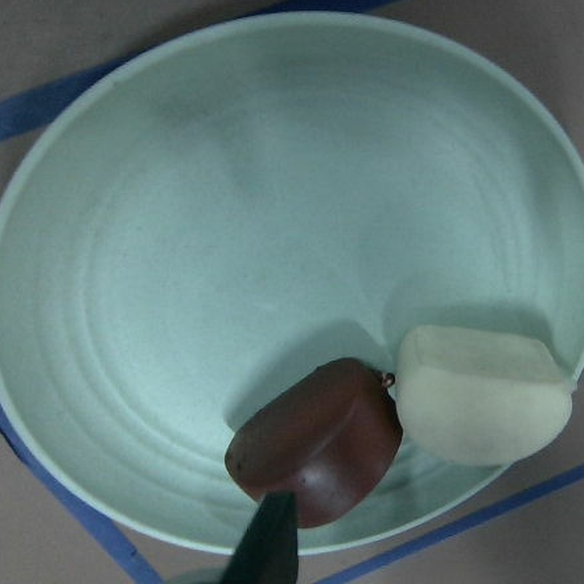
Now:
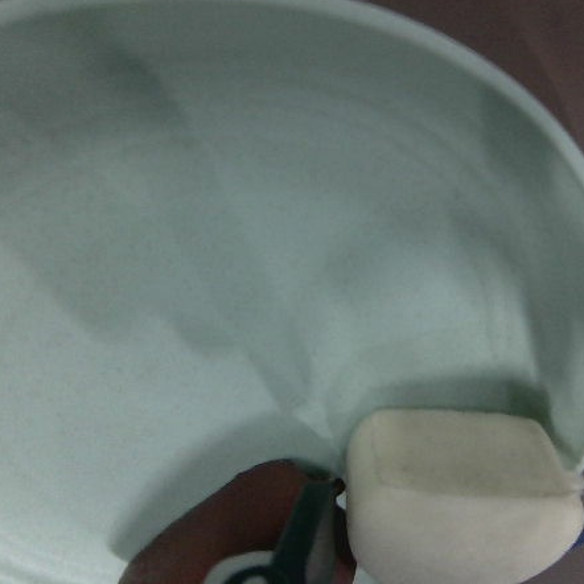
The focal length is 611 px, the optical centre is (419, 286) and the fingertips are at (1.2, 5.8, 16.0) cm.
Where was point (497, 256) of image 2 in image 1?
[508, 209]
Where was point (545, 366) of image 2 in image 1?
[546, 299]
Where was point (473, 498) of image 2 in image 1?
[487, 379]
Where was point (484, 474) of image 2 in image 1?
[496, 365]
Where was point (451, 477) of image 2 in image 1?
[472, 364]
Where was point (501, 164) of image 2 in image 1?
[508, 138]
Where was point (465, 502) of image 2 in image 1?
[481, 381]
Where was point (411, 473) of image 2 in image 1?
[443, 360]
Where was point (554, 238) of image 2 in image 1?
[549, 194]
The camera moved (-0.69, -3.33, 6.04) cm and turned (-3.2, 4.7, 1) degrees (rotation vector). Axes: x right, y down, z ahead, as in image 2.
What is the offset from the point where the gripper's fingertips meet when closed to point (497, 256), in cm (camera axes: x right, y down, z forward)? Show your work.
Match in image 1: (508, 209)
Lens distortion: small
With the camera's turn undone = (508, 209) rotated by (3.2, -4.7, -1) degrees = (456, 174)
Disparity in y = 174 − 256 = -82 px
Pixels from centre = 174 − 286 = -112 px
Depth = (focal length × move down − pixels from centre × move ahead) / disparity = (611 × (-3.33) − (-112) × 6.04) / (-82) = (-2034.63 − (-676.48)) / (-82) = -1358.15 / (-82) = 16.6 cm
Right of the camera = (x − centre x) × depth / focal length = (497 − 419) × 16.6 / 611 = 2.1 cm
Down from the camera = (y − centre y) × depth / focal length = (256 − 286) × 16.6 / 611 = -0.8 cm
From the fingertips = (right, down, depth) − fingertips = (2.1, -0.8, 16.6) − (1.2, 5.8, 16.0) = (0.9, -6.6, 0.6) cm
Between the fingers? no
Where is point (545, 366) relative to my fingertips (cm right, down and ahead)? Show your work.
Match in image 1: (546, 299)
Lens distortion: small
With the camera's turn undone = (546, 299) rotated by (3.2, -4.7, -1) degrees = (494, 263)
Disparity in y = 263 − 366 = -103 px
Pixels from centre = 263 − 286 = -23 px
Depth = (focal length × move down − pixels from centre × move ahead) / disparity = (611 × (-3.33) − (-23) × 6.04) / (-103) = (-2034.63 − (-138.92)) / (-103) = -1895.71 / (-103) = 18.4 cm
Right of the camera = (x − centre x) × depth / focal length = (545 − 419) × 18.4 / 611 = 3.8 cm
Down from the camera = (y − centre y) × depth / focal length = (366 − 286) × 18.4 / 611 = 2.4 cm
From the fingertips = (right, down, depth) − fingertips = (3.8, 2.4, 18.4) − (1.2, 5.8, 16.0) = (2.6, -3.4, 2.4) cm
Between the fingers? no
